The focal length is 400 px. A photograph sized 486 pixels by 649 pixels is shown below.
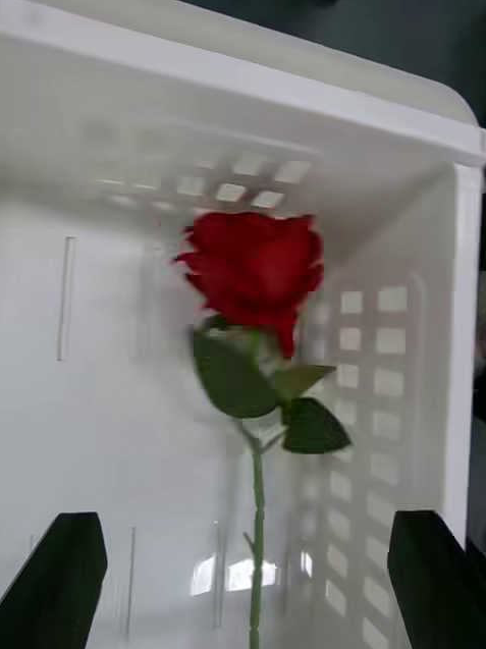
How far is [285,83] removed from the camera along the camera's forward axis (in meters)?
0.16

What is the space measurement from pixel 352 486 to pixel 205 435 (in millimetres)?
101

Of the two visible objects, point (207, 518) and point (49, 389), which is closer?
point (49, 389)

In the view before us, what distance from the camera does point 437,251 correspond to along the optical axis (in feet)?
0.69

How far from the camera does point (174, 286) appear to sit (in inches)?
10.24

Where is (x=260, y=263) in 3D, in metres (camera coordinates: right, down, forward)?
(0.009, -0.032, 0.210)

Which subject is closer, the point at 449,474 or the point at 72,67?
the point at 72,67

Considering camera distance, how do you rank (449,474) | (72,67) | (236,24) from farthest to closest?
(236,24)
(449,474)
(72,67)

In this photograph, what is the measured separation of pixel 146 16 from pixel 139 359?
8.86 inches

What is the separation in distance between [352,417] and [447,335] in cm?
8.8

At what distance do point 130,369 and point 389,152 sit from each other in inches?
7.37

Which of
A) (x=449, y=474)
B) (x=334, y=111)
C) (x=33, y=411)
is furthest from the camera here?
(x=33, y=411)

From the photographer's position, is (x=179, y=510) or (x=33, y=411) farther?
(x=179, y=510)

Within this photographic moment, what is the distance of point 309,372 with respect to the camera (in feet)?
0.85

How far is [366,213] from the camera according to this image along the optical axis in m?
0.24

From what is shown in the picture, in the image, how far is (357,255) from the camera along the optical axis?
26.6 centimetres

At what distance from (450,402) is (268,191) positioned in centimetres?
14.7

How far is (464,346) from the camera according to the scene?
203 mm

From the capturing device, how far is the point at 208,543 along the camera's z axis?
0.26m

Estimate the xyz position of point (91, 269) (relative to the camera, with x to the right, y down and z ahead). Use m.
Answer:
(-0.094, -0.034, 0.245)

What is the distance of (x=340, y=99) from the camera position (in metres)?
0.17

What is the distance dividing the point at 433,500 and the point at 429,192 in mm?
160

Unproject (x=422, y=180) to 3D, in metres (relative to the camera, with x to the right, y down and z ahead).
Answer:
(0.092, -0.074, 0.206)
